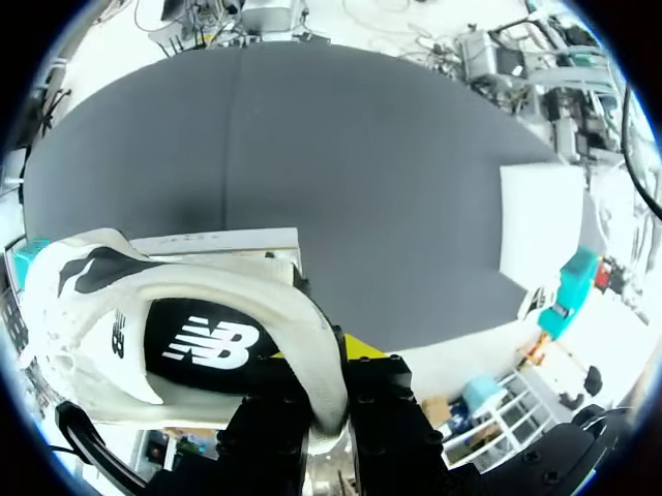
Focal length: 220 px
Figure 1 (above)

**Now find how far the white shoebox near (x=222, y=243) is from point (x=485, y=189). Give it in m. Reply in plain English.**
Just about 0.547 meters.

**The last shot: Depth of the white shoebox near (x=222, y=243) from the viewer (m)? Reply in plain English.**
Its depth is about 0.267 meters.

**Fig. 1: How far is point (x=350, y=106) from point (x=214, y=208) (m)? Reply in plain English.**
Around 0.293 meters.

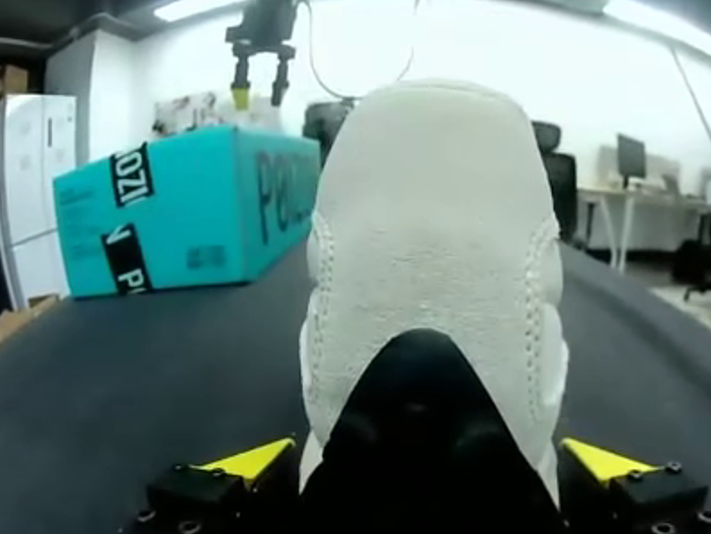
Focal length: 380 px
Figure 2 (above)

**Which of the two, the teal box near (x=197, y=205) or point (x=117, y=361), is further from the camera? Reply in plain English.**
The teal box near (x=197, y=205) is farther.

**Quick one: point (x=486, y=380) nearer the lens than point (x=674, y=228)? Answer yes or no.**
Yes.

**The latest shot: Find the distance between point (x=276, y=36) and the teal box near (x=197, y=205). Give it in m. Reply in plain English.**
They're about 0.334 meters apart.

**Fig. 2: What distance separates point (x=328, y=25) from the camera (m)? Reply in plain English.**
Looks like 2.720 meters.

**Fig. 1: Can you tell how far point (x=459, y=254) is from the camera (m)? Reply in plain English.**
0.456 meters from the camera.

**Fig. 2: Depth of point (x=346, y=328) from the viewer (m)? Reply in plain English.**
Roughly 0.082 meters.

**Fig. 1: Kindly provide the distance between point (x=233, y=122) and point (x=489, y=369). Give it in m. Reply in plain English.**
3.782 meters or so.

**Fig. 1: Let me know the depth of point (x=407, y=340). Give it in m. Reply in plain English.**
0.524 meters.

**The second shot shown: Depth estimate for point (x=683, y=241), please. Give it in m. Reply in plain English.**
Estimated at 2.407 meters.

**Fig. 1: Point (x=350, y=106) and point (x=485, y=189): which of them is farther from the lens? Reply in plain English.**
Looks like point (x=485, y=189).

